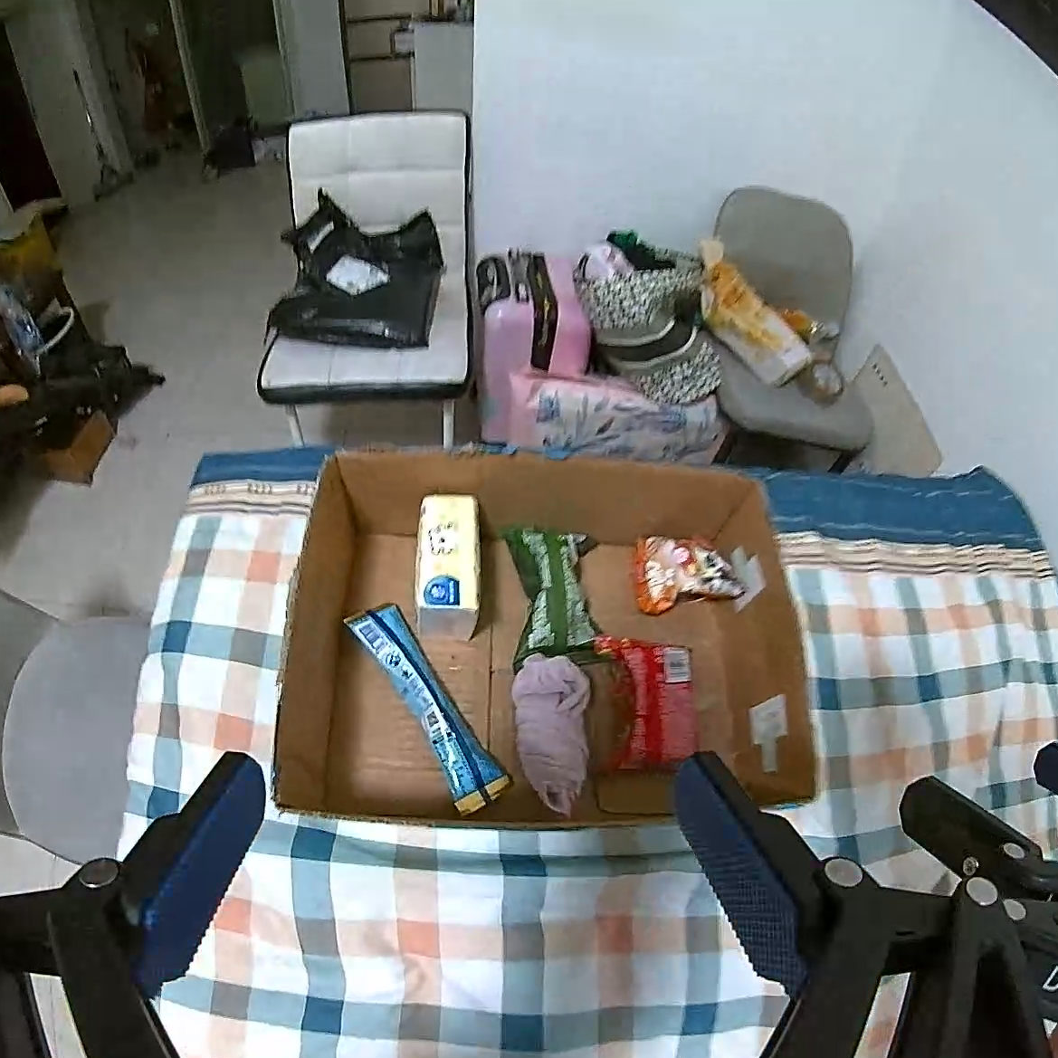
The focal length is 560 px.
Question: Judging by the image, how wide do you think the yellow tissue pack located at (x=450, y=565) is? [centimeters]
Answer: 4.7 cm

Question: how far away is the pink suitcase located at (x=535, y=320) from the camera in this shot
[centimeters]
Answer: 101.8 cm

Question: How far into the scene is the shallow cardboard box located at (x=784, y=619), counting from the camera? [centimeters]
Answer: 35.2 cm

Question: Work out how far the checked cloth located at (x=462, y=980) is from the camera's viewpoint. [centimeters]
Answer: 32.2 cm

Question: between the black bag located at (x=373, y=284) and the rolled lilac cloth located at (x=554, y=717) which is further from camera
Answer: The black bag

